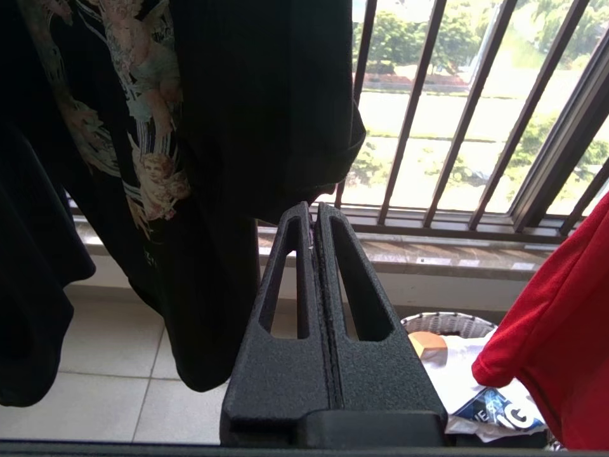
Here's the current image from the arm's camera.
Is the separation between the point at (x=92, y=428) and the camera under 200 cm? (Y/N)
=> Y
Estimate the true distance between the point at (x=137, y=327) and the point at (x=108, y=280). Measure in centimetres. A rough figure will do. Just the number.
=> 18
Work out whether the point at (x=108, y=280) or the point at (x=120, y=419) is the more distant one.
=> point at (x=108, y=280)
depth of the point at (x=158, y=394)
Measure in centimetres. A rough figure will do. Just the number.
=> 115
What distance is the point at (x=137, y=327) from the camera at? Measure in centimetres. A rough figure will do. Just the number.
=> 129
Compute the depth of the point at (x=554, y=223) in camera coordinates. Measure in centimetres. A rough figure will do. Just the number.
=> 124
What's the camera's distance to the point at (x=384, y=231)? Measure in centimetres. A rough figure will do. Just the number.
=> 121
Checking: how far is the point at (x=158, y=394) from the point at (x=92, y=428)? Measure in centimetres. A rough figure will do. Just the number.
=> 19
